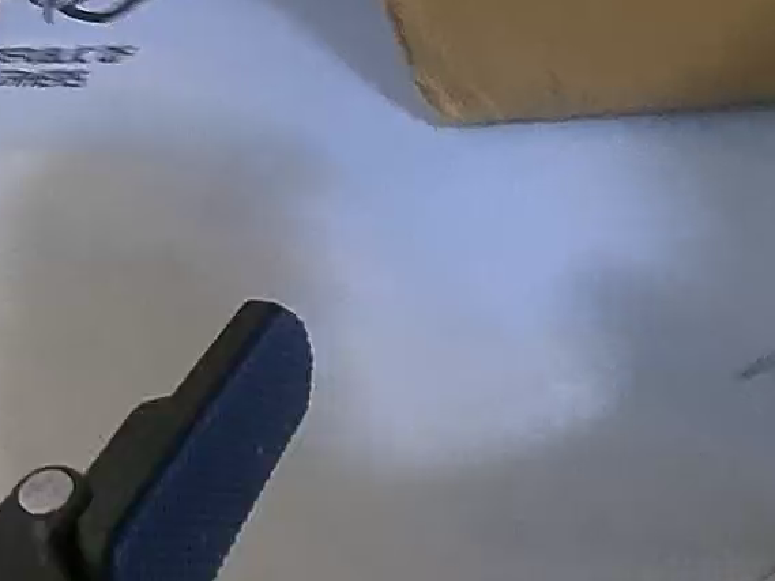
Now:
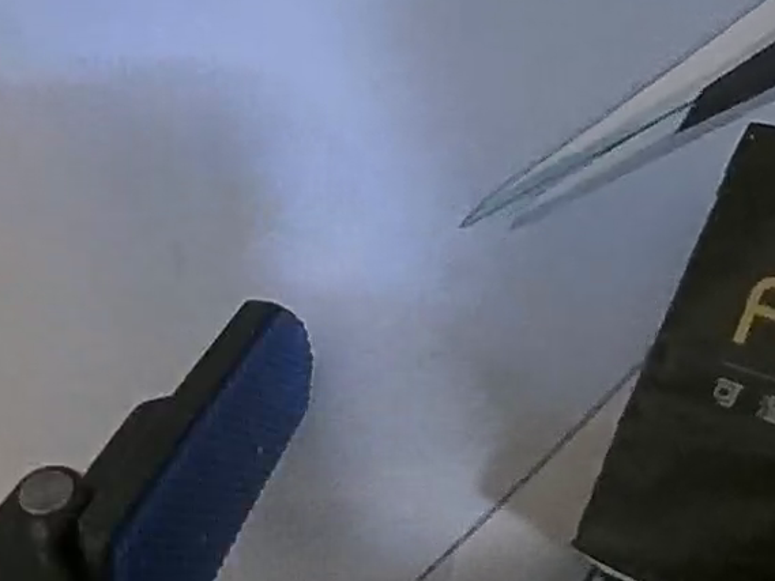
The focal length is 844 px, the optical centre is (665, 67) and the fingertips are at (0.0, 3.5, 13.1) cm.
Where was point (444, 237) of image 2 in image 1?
[728, 384]
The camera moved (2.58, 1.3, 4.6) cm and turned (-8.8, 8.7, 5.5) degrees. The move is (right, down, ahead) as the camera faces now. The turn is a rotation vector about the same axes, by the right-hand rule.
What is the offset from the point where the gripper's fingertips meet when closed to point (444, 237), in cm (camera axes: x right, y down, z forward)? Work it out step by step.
In image 1: (728, 384)
Lens distortion: too large to triangulate
Depth by eye ≈ 12.5 cm
Right of the camera ≈ -3.4 cm
Down from the camera ≈ 2.6 cm
Offset = (right, down, depth) − fingertips = (-3.4, 2.6, 12.5) − (0.0, 3.5, 13.1) = (-3.4, -0.9, -0.6) cm
Between the fingers? maybe
